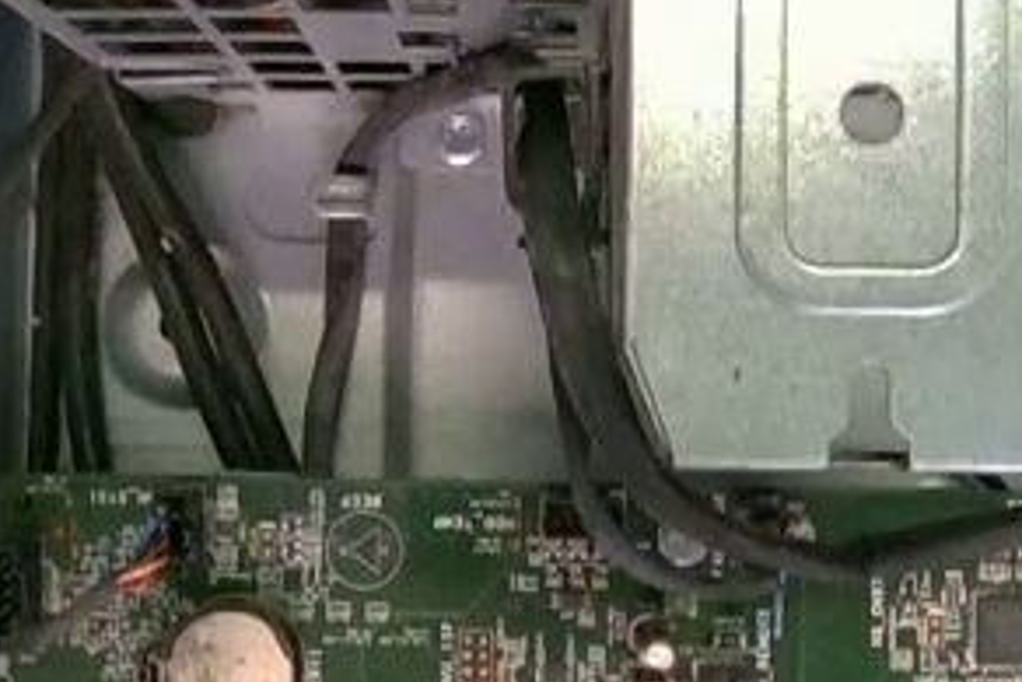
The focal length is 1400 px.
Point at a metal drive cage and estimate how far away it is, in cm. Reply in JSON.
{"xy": [852, 89], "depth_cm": 13.8}
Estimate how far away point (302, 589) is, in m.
0.22
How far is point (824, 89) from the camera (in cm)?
13.8
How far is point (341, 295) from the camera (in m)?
0.24
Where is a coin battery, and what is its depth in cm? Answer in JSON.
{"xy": [232, 673], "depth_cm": 21.6}
